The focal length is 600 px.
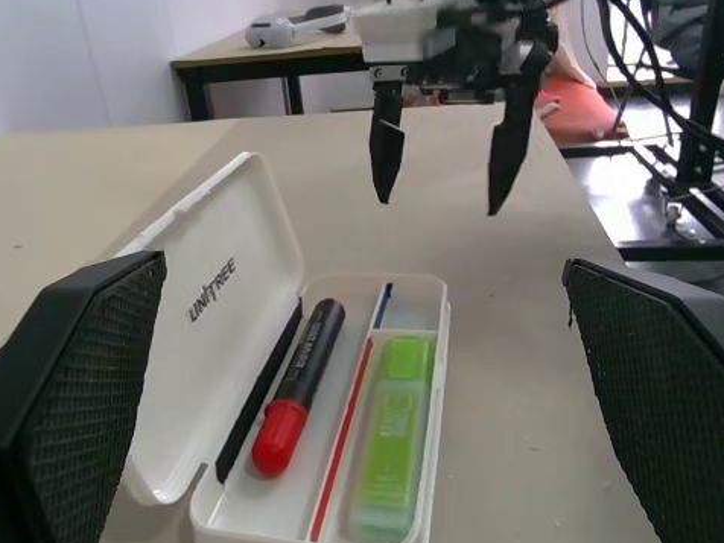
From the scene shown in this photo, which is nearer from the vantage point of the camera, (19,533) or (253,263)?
(19,533)

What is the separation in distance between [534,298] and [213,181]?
7.37 inches

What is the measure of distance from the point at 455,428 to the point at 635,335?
0.181 metres

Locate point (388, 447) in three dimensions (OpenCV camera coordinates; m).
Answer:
(0.010, 0.070, 0.242)

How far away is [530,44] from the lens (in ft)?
1.100

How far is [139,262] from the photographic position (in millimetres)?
93

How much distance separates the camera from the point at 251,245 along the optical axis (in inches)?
11.78

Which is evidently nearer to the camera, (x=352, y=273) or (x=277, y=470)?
(x=277, y=470)

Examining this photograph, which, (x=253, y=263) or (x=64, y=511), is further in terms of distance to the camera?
(x=253, y=263)

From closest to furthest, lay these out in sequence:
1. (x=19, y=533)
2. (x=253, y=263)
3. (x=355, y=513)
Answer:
(x=19, y=533)
(x=355, y=513)
(x=253, y=263)

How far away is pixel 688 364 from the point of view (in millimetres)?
73

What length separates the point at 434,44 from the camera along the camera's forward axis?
31.5 cm

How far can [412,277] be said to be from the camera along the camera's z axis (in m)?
0.355

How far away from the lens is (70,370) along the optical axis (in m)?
0.065

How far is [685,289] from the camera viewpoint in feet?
0.266

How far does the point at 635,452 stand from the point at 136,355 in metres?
0.071

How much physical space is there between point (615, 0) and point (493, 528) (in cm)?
33.7

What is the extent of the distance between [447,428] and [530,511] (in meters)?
0.049

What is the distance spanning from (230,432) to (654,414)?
20.1cm

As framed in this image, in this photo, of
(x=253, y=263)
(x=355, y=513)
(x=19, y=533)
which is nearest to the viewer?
(x=19, y=533)

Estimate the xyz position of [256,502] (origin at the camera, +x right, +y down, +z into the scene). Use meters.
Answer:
(-0.040, 0.087, 0.228)

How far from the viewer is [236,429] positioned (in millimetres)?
255

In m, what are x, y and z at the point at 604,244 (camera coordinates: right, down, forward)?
(0.157, -0.018, 0.397)
